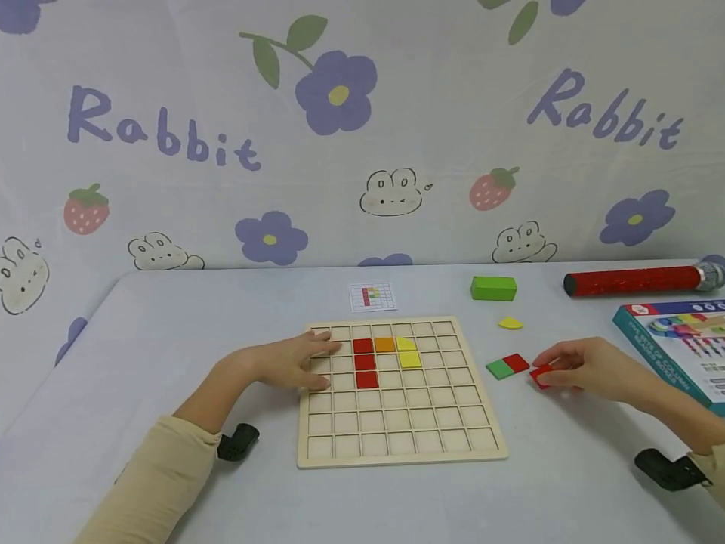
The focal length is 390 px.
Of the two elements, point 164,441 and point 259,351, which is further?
point 259,351

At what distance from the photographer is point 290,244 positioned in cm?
66.4

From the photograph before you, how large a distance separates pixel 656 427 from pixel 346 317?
0.39 m

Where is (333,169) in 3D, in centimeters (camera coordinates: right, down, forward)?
(-4.4, -16.6, 57.2)

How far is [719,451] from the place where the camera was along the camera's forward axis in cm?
32.6

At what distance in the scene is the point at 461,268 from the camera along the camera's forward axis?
2.262 ft

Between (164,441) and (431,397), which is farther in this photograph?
(431,397)

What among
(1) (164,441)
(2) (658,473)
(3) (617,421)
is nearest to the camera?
(1) (164,441)

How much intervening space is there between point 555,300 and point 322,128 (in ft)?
1.46

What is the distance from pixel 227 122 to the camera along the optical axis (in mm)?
524

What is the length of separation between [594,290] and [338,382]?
1.405 ft

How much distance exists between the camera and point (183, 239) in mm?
658

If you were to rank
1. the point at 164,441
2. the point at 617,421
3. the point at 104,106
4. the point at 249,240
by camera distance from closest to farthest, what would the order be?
the point at 164,441, the point at 617,421, the point at 104,106, the point at 249,240

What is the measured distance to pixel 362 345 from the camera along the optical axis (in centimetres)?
53.6

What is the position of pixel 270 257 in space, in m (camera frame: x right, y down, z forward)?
(-0.160, -0.029, 0.679)

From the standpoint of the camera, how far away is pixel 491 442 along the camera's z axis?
0.43 meters

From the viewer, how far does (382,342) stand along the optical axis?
1.770ft

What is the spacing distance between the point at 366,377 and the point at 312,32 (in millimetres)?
462

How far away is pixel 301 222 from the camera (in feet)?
2.08

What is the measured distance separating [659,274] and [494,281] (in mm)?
251

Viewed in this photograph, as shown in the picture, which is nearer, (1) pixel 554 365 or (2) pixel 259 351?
(2) pixel 259 351

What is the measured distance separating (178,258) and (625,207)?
0.78 m

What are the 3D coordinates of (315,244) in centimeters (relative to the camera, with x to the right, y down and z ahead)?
(-8.0, -5.2, 66.1)
